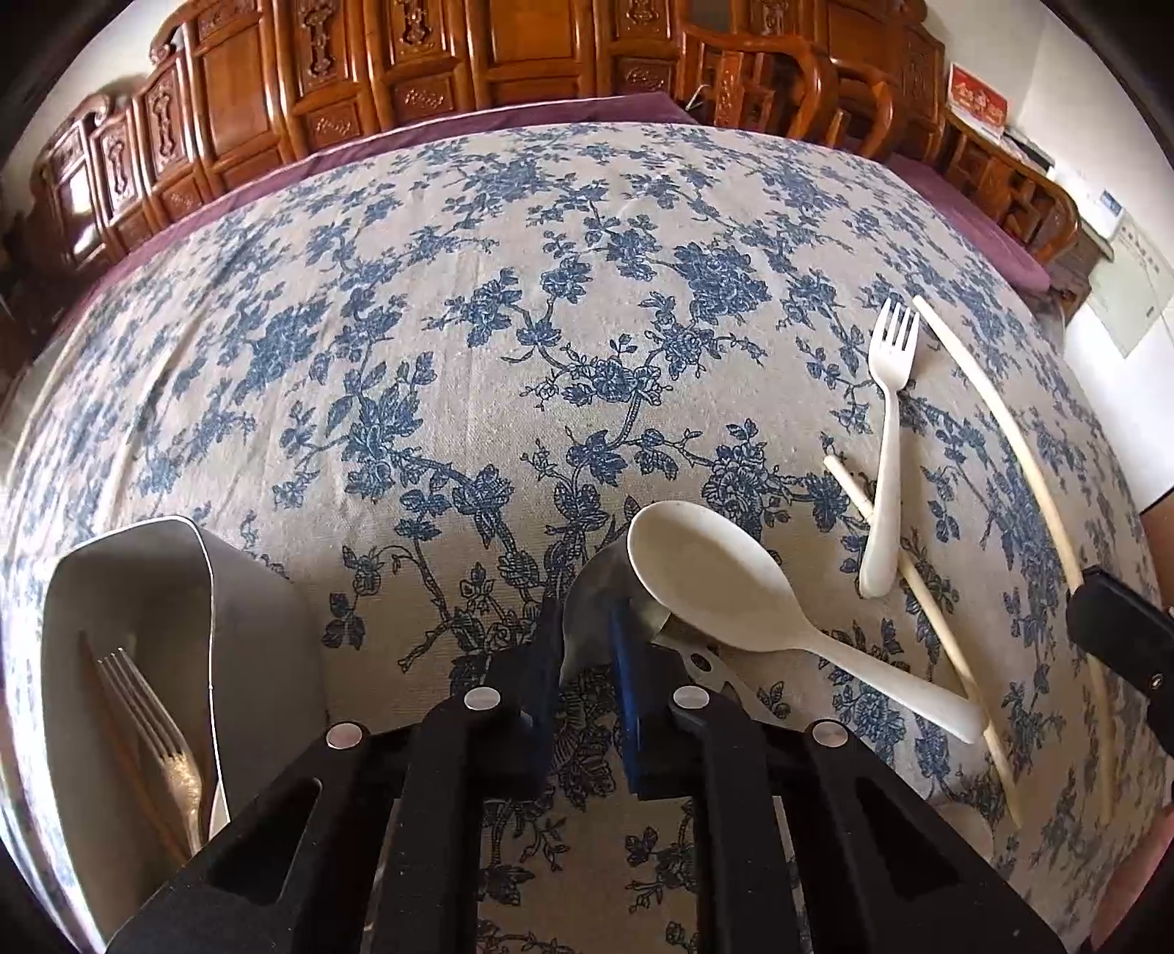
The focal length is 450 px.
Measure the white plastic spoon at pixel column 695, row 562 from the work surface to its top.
1.6 cm
